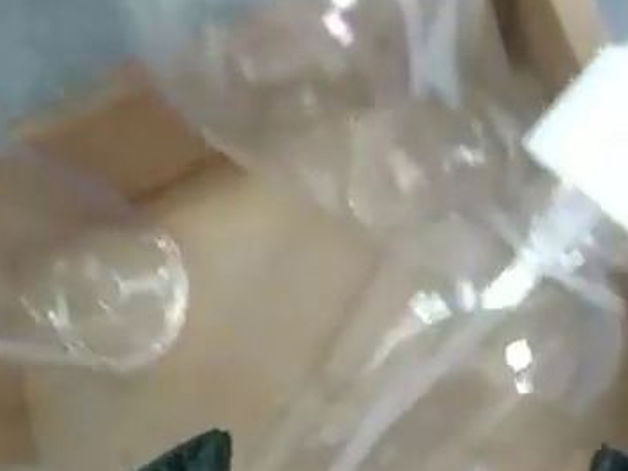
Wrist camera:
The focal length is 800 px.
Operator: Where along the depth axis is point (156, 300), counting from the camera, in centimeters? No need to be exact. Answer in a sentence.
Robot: Seen from the camera, point (156, 300) lies at a depth of 19 cm.
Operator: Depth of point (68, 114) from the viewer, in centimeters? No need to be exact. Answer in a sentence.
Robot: From the viewpoint of this photo, point (68, 114) is 16 cm away.
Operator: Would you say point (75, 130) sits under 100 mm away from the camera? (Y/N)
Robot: N.
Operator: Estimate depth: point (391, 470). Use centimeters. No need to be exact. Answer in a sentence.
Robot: Relative to the camera, point (391, 470) sits at a depth of 16 cm.
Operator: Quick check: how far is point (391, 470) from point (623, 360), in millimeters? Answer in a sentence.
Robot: distance from point (391, 470) to point (623, 360) is roughly 51 mm
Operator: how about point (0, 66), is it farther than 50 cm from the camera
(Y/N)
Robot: N.
